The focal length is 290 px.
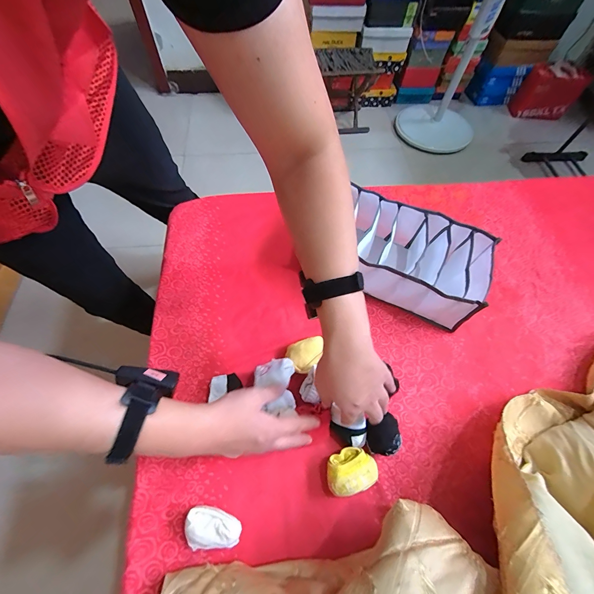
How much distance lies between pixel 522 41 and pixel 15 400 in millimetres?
2588

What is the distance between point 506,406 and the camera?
50.7 centimetres

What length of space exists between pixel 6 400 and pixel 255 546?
38.8 cm

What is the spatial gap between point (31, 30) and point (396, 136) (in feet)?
6.04

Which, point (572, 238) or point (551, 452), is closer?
point (551, 452)

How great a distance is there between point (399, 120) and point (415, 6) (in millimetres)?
490

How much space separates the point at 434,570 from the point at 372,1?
6.646ft

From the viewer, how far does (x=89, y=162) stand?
479 mm

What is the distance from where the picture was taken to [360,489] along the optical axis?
0.44m

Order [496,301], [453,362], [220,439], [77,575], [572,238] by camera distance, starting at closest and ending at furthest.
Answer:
[220,439] < [453,362] < [496,301] < [572,238] < [77,575]

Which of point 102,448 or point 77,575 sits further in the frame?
point 77,575

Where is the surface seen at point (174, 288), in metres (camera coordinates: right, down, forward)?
(-0.261, -0.019, 0.614)

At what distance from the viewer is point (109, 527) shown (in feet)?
3.33

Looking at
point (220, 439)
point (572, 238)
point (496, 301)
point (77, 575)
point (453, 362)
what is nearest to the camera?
point (220, 439)

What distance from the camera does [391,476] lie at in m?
0.48

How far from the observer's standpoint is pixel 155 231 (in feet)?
4.09

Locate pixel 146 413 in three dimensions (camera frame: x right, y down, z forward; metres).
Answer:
(-0.157, 0.122, 0.301)

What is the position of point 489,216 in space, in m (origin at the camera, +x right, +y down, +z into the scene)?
(0.495, -0.207, 0.741)

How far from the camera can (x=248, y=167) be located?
5.913ft

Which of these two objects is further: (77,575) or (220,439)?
(77,575)

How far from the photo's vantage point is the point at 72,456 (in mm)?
1099

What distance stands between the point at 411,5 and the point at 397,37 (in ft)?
0.40

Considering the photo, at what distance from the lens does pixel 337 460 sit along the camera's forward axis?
46.0 cm
